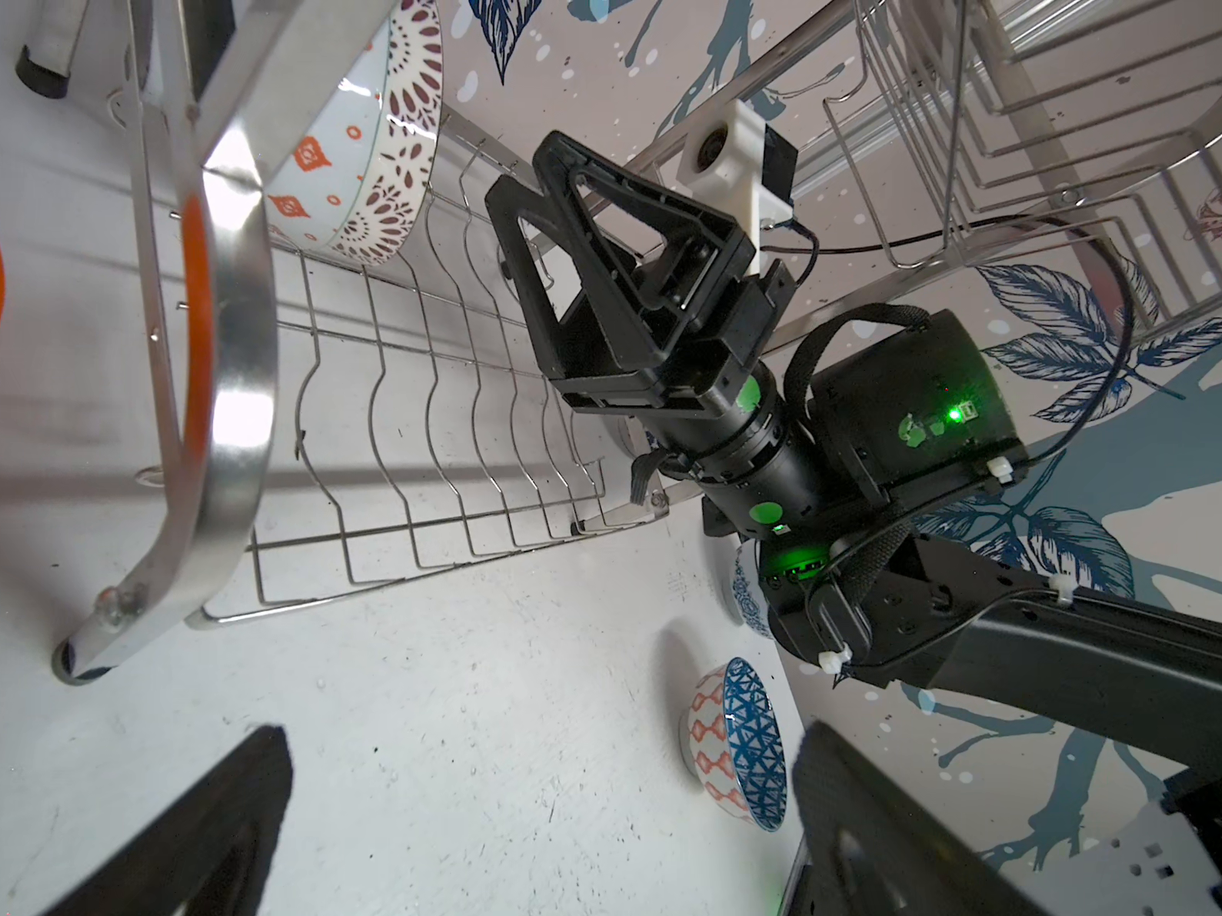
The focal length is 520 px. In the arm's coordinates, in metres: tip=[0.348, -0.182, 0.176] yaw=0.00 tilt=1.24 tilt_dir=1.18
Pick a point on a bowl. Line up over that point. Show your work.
Bowl: at (724, 713)
Going straight down, the gripper lands at: (187, 792)
Offset right in the image ≈ 0.339 m
Offset up in the image ≈ 0.057 m
Image right, in the arm's axes = (cos(yaw), sin(yaw)) = (cos(0.00), sin(0.00)) = (1.000, 0.000)
Image up, in the arm's axes = (-sin(yaw), cos(yaw)) = (0.000, 1.000)
Move = offset right × image right + offset up × image up = 0.339 × (1.000, 0.000) + 0.057 × (0.000, 1.000) = (0.339, 0.057) m
New position = tip + move = (0.348, -0.182) + (0.339, 0.057) = (0.687, -0.125) m
Length of the move = √(0.339² + 0.057²) = 0.344 m
Already lined up (within 0.02 m)? 0.344 ≥ 0.02, so no
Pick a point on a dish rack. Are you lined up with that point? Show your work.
Dish rack: at (529, 478)
Going straight down, the gripper lands at: (187, 792)
Offset right in the image ≈ 0.168 m
Offset up in the image ≈ 0.194 m
Image right, in the arm's axes = (cos(yaw), sin(yaw)) = (cos(0.00), sin(0.00)) = (1.000, 0.000)
Image up, in the arm's axes = (-sin(yaw), cos(yaw)) = (0.000, 1.000)
Move = offset right × image right + offset up × image up = 0.168 × (1.000, 0.000) + 0.194 × (0.000, 1.000) = (0.168, 0.194) m
New position = tip + move = (0.348, -0.182) + (0.168, 0.194) = (0.516, 0.012) m
Length of the move = √(0.168² + 0.194²) = 0.257 m
Lined up (within 0.02 m)? 0.257 ≥ 0.02, so no
